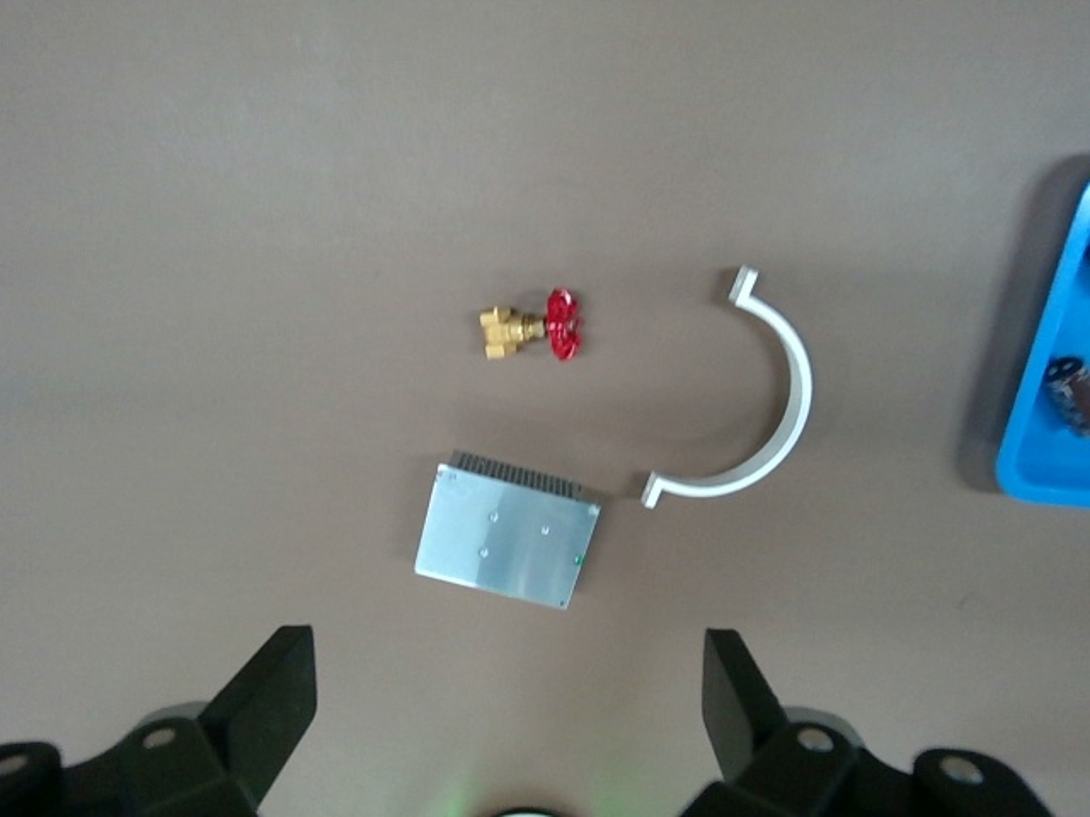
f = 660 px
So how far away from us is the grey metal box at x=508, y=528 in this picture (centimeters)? 52.2 cm
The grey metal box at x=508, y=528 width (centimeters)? 13.1 cm
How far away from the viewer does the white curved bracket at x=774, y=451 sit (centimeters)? 51.7 cm
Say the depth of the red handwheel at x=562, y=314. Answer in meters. 0.468 m
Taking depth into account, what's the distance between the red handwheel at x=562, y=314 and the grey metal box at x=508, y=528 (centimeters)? 17.5 cm
